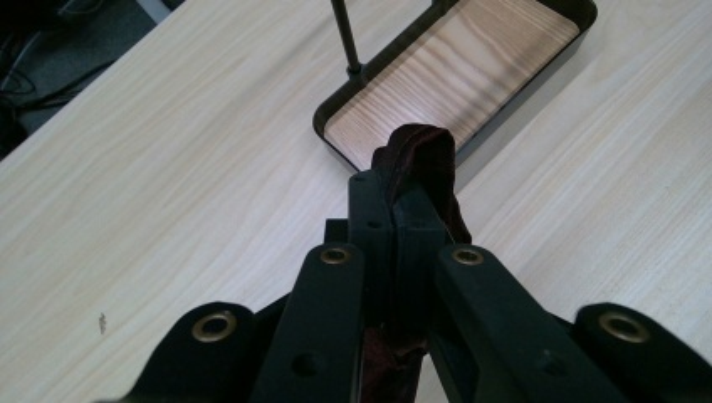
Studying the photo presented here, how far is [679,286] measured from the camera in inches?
8.45

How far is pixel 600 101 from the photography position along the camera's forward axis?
0.847ft

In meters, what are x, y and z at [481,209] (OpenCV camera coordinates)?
(0.086, 0.005, 0.252)

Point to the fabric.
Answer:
(420,165)

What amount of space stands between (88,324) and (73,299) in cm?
2.8

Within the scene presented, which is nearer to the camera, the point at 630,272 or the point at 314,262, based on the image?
the point at 314,262

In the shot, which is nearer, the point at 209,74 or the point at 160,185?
the point at 160,185

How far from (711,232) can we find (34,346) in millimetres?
484

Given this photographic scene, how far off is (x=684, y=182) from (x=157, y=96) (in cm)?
42.4

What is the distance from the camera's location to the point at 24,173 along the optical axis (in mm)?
349

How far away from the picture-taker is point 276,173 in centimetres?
29.2

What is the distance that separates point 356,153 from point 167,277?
0.176 m

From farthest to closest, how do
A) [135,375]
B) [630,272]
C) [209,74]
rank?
1. [209,74]
2. [135,375]
3. [630,272]

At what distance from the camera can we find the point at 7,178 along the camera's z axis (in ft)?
1.151

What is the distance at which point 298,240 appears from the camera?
0.887 ft

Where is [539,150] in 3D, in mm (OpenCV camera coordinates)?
(129, -36, 256)

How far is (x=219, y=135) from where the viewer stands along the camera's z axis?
0.315m

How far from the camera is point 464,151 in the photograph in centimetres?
24.2
